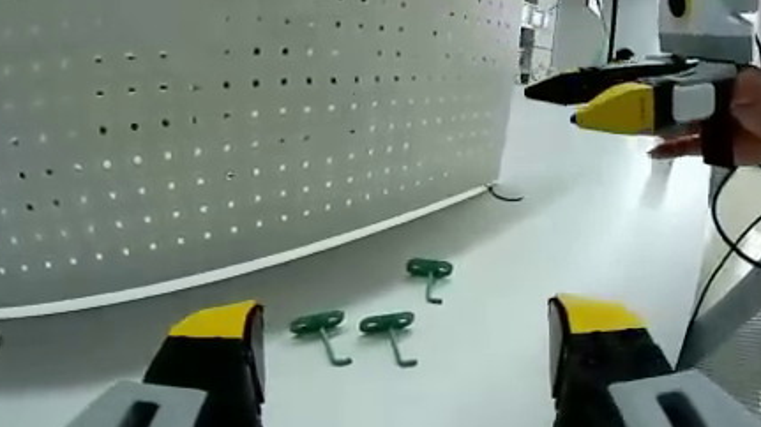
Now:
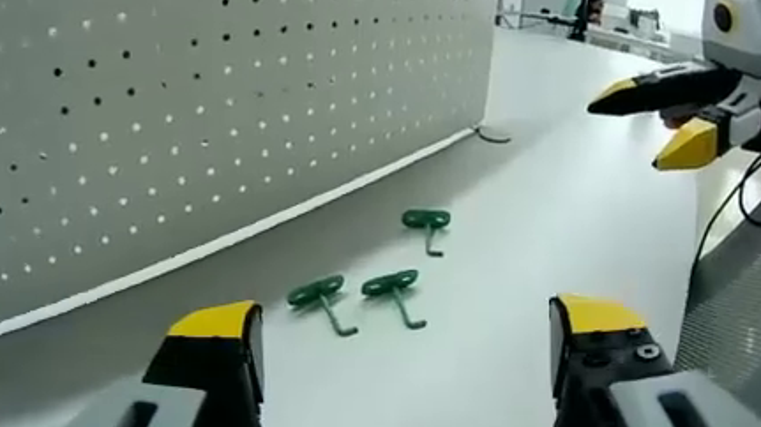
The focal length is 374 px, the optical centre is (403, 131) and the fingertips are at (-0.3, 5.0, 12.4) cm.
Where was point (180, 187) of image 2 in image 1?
[202, 215]
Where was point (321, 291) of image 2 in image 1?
[321, 323]
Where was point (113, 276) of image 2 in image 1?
[130, 285]
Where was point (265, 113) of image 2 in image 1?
[287, 157]
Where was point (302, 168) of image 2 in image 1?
[317, 211]
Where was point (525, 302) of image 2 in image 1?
[518, 349]
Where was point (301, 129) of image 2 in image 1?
[319, 175]
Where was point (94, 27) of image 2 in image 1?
[135, 59]
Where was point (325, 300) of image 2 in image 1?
[324, 333]
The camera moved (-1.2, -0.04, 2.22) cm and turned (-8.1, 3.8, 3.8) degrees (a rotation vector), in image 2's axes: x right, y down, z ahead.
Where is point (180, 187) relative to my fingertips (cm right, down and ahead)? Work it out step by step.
Match in image 1: (202, 215)
Lens distortion: too large to triangulate
Depth ≈ 25.2 cm
Right of the camera ≈ -17.3 cm
Down from the camera ≈ 4.4 cm
From the fingertips = (right, down, depth) - fingertips = (-17.3, 4.4, 25.2) - (-0.3, 5.0, 12.4) = (-17.0, -0.6, 12.8) cm
Between the fingers? no
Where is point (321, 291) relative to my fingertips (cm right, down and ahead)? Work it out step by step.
Match in image 1: (321, 323)
Lens distortion: too large to triangulate
Depth ≈ 24.8 cm
Right of the camera ≈ -5.9 cm
Down from the camera ≈ 11.5 cm
From the fingertips = (right, down, depth) - fingertips = (-5.9, 11.5, 24.8) - (-0.3, 5.0, 12.4) = (-5.6, 6.5, 12.4) cm
Between the fingers? no
